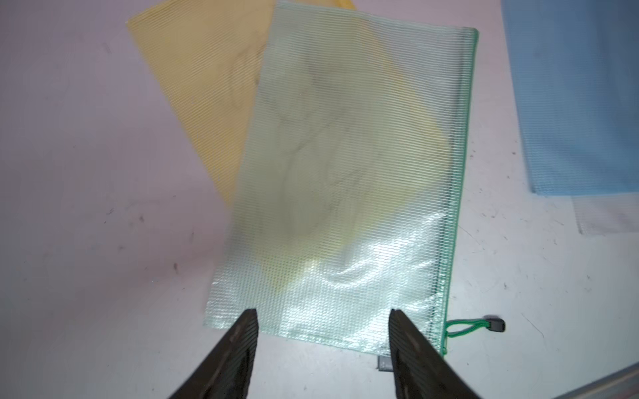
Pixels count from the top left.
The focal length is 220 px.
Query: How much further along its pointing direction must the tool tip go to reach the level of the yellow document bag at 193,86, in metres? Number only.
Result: 0.222
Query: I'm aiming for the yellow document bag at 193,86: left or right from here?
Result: left
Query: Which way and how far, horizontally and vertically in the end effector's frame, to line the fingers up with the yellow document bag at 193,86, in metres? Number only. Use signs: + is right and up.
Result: (-0.146, 0.077)
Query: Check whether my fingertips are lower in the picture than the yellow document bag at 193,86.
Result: yes
